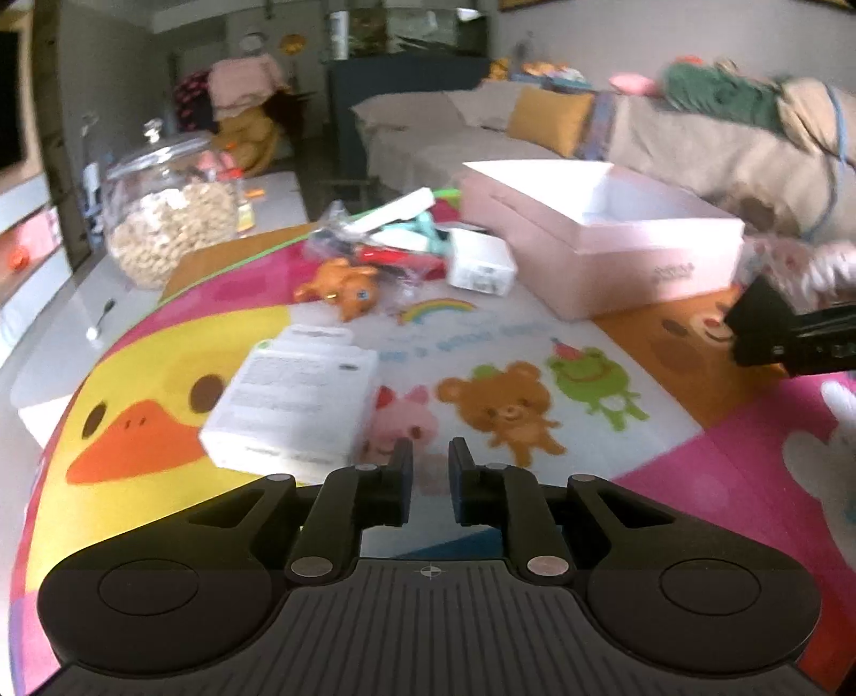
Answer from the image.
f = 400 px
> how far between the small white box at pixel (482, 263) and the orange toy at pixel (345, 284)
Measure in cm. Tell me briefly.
roughly 9.4 centimeters
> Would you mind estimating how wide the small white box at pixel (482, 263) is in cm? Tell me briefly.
Maybe 5.0 centimeters.
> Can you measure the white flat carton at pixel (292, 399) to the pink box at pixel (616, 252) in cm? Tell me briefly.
Around 20.9 centimeters, point to point.
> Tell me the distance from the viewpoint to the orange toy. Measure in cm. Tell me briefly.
Roughly 25.4 centimeters from the viewpoint.
